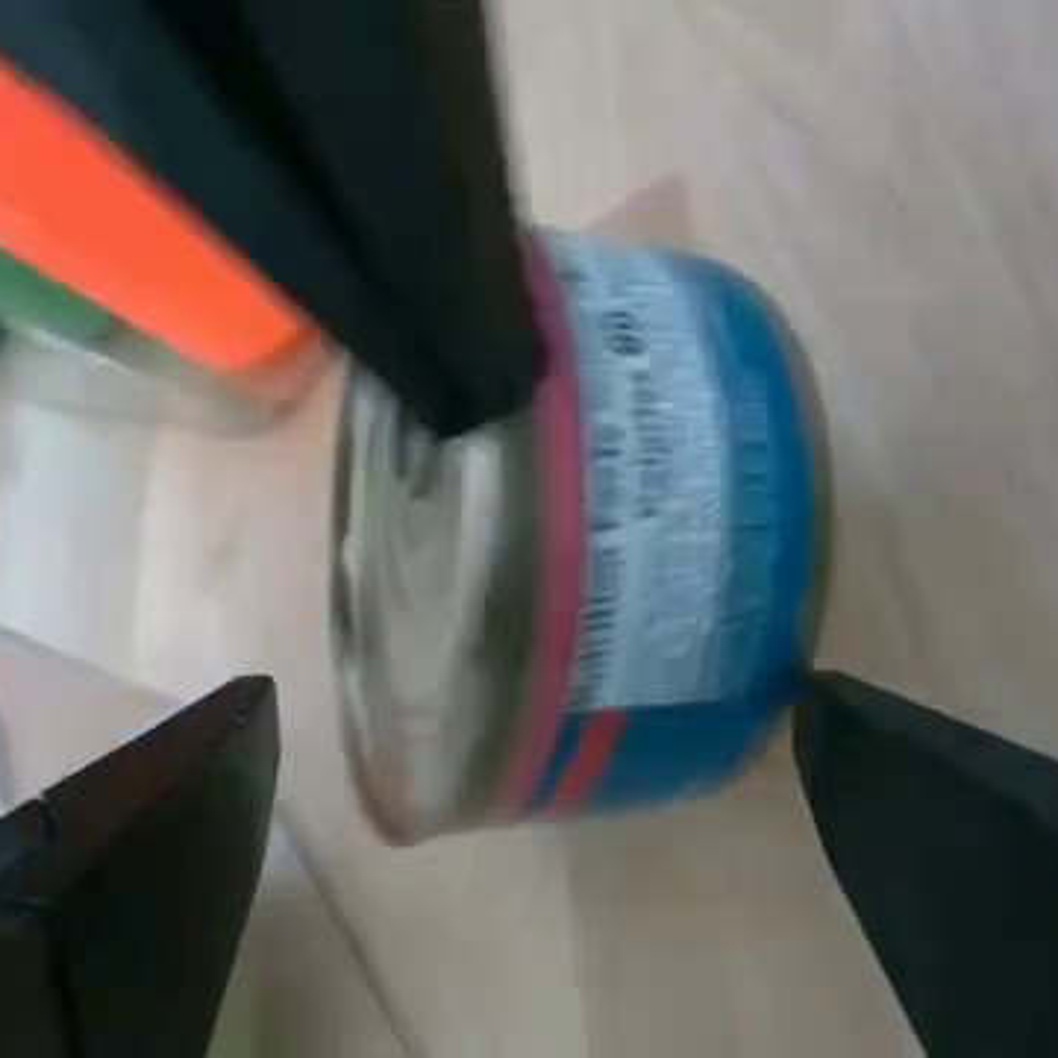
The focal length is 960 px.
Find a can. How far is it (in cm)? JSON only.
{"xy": [586, 545], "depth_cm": 9.5}
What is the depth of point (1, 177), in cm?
21.1
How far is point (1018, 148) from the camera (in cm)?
15.3
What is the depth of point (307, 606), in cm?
23.1
